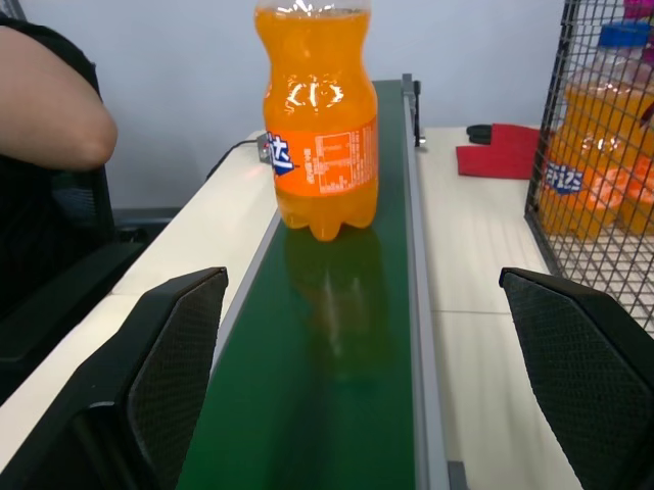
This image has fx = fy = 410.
**Question:** In this picture, how far from the camera is point (341, 217)? Roughly is fine.
**Answer:** 24 centimeters

**Question:** Judging from the image, how far is point (354, 130) from the bottle at (318, 134)? Roughly is fine.
**Answer:** 2 centimeters

**Question:** depth of the bottle at (318, 134)
Roughly is fine.
**Answer:** 22 centimeters

**Question:** Point (473, 128) is how far from the camera? Roughly is fine.
**Answer:** 54 centimeters

**Question:** how far away is point (429, 231) from the camera in this shot
Roughly is fine.
**Answer:** 37 centimeters

